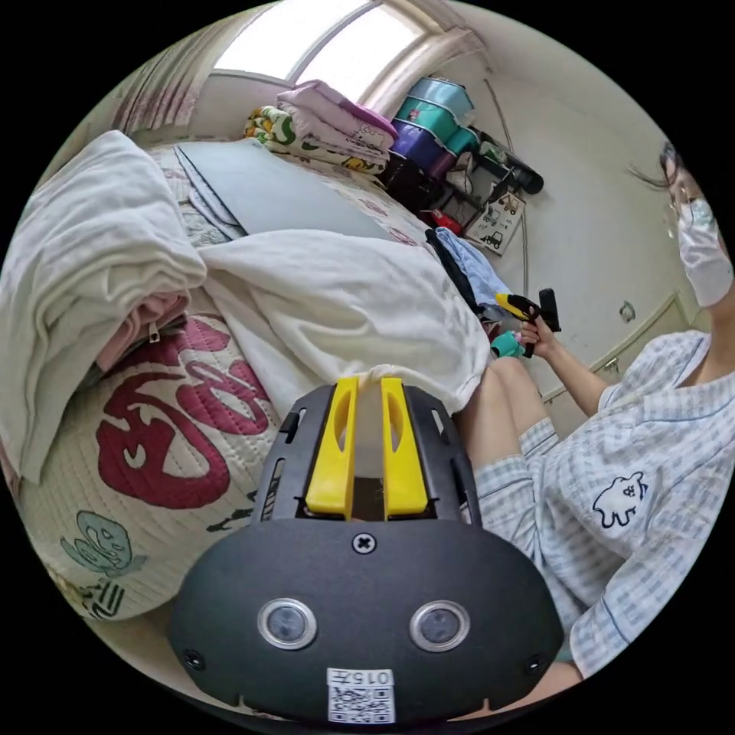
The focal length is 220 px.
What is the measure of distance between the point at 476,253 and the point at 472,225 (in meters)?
1.587

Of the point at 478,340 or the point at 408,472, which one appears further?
the point at 478,340

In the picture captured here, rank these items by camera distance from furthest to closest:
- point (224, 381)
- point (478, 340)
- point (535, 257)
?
point (535, 257)
point (478, 340)
point (224, 381)

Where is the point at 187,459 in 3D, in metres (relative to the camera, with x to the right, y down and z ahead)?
(-0.137, 0.064, 0.120)

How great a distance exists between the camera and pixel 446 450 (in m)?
0.078

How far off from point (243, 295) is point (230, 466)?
18.6 centimetres

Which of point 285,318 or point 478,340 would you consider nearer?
point 285,318

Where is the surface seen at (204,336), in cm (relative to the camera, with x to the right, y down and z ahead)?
(-16.8, -3.9, 18.0)

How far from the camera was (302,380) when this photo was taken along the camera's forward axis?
209mm

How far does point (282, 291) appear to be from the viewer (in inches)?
8.59

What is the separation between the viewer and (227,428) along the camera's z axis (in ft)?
0.498

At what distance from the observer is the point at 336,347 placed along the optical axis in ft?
0.779

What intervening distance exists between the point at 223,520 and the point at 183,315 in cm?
21.1

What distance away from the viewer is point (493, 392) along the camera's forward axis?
0.415 meters

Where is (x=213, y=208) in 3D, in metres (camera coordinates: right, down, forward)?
(-0.314, -0.335, 0.285)

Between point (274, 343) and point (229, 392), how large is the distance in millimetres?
72

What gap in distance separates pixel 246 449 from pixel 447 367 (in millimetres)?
320

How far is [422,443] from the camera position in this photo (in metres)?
0.081

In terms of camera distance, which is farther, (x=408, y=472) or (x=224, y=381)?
(x=224, y=381)

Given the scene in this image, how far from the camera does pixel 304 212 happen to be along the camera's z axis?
42.0cm

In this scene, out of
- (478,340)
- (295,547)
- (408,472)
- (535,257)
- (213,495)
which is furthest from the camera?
(535,257)

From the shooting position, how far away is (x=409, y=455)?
0.077 meters

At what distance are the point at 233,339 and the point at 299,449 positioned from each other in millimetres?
179
